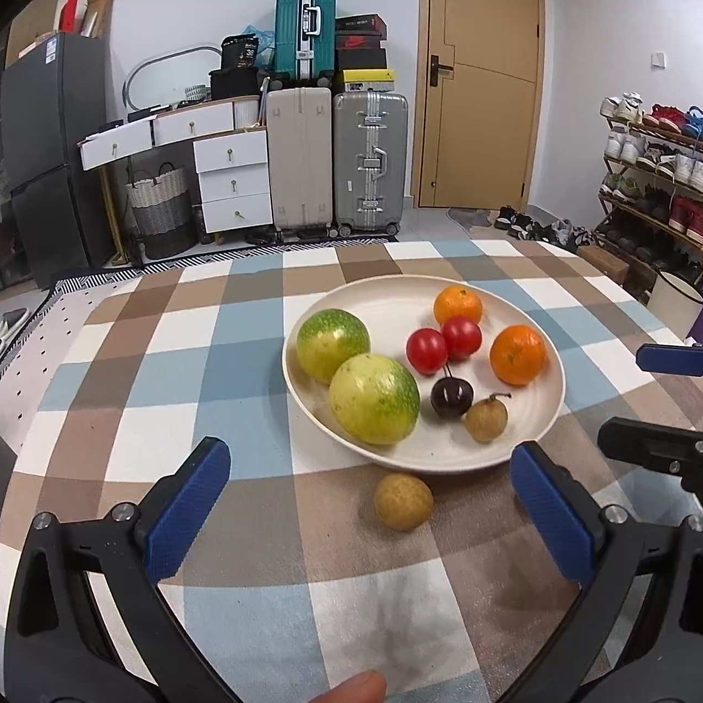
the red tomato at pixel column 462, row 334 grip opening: 32mm
